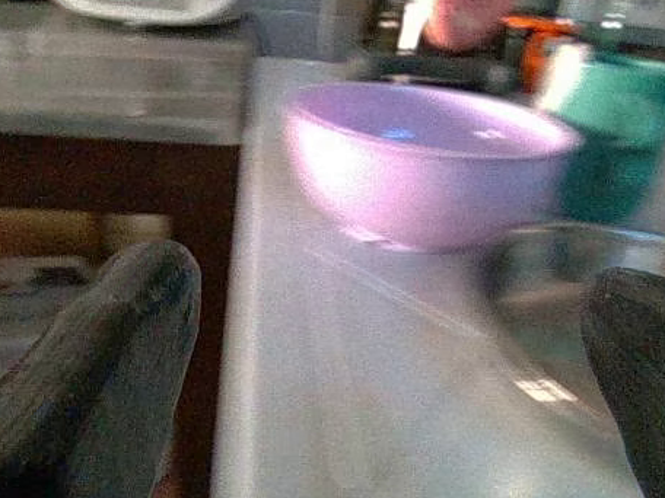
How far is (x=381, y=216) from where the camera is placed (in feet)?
0.845

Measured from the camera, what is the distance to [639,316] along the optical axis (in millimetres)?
85

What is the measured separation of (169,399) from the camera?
88mm

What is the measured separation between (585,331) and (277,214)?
0.245 m

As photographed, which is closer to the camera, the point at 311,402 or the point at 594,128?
the point at 311,402

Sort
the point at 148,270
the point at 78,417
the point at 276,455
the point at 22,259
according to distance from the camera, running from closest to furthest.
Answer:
the point at 78,417
the point at 148,270
the point at 276,455
the point at 22,259

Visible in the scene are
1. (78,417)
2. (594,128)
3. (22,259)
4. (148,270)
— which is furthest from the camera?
(22,259)

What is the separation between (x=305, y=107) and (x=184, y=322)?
0.230 metres

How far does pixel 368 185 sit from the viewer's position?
0.826 ft

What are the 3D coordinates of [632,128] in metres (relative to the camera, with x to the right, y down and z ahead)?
(0.155, -0.062, 0.299)

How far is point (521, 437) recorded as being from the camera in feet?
0.628

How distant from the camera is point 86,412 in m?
0.061

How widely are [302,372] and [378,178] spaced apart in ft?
0.283

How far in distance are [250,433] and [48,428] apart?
5.30 inches

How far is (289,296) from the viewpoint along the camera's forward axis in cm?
25.6

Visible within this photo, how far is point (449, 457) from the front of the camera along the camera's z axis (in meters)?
0.182

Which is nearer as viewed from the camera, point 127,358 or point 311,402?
point 127,358

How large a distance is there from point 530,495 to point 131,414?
139 mm

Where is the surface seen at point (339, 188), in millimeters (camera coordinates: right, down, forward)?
(3, -28, 269)

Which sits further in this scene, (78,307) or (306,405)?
(306,405)

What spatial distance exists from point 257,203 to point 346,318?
0.126 m

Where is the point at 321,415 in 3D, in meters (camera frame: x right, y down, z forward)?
(-0.004, 0.054, 0.193)

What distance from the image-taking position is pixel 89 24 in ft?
2.551
